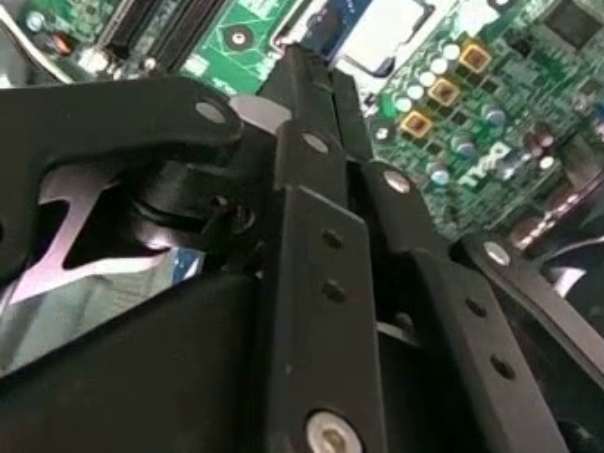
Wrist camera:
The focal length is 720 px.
Tell me if the surface at (527,80) is beyond 26 inches from the camera. True or false?

false

distance the surface at (388,18) and the surface at (130,17)
Use inches. Leave out the unit.

4.0

distance camera the surface at (388,18)
Use inches. Leave out the unit.

10.9

